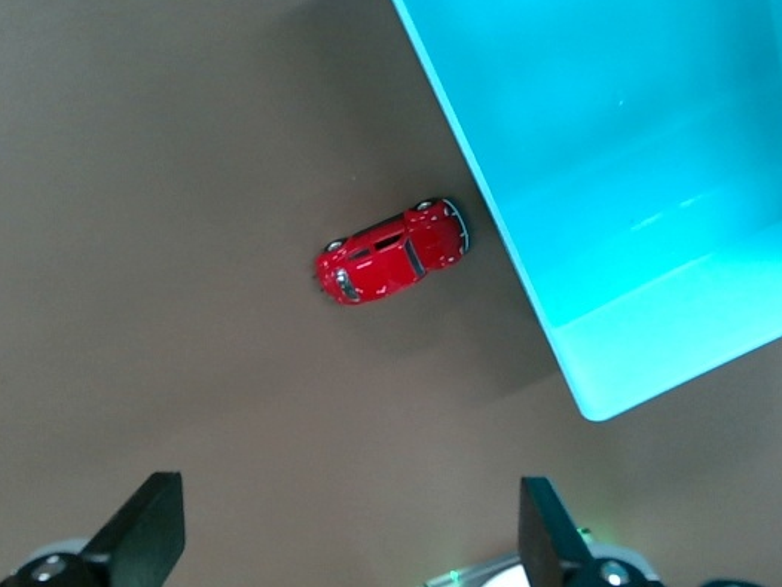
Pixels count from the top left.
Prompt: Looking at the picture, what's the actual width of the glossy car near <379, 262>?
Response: ~4.4 centimeters

